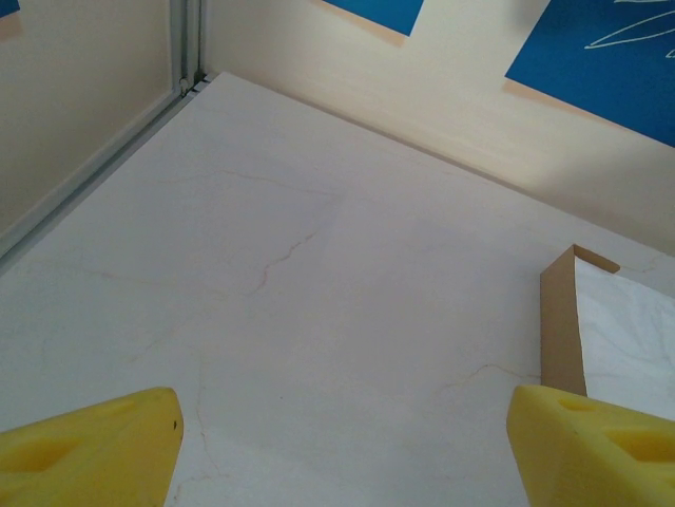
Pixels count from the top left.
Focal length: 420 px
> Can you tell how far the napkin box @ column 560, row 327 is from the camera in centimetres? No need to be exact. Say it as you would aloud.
Forty centimetres.
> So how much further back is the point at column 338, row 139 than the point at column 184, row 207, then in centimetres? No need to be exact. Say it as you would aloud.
Fourteen centimetres.
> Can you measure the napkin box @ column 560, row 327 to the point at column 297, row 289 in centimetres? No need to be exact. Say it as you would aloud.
Twenty-six centimetres.
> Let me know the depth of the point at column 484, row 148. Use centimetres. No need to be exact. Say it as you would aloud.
Fifty-six centimetres.
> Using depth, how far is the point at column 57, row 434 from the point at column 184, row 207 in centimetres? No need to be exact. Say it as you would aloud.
Thirty-five centimetres.
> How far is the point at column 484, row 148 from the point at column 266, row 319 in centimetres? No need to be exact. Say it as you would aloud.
Thirty-nine centimetres.
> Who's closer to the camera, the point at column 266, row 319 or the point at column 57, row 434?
The point at column 57, row 434.
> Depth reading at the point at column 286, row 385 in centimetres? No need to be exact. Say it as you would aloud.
Thirty-two centimetres.
